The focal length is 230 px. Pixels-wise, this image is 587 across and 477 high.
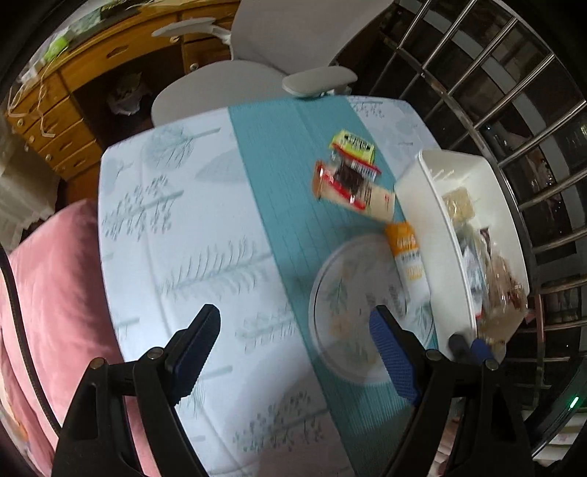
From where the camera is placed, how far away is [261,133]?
312 mm

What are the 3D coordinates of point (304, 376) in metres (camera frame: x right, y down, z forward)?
(0.014, 0.152, 0.241)

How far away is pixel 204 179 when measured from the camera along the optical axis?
27.8cm

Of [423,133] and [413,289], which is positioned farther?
[423,133]

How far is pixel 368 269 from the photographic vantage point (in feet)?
0.948

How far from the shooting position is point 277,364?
0.786 feet

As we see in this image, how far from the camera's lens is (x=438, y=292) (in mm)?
268

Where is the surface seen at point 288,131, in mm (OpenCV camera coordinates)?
(-6, -186, 322)

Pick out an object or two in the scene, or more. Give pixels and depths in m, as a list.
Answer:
- tablecloth [176, 235]: 0.254 m
- loose snack packets [349, 180]: 0.283 m
- white bin [446, 257]: 0.244 m
- grey chair [235, 73]: 0.584 m

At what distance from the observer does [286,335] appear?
0.250 meters

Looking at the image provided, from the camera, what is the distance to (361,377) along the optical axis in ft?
0.826

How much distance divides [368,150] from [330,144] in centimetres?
6.3

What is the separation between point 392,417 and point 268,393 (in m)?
0.192

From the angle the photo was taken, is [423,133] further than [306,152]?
Yes

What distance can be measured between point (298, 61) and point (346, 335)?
2.313ft

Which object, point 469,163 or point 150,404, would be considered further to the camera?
point 469,163

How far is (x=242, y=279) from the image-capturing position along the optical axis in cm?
25.7

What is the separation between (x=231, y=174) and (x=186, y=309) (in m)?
0.183
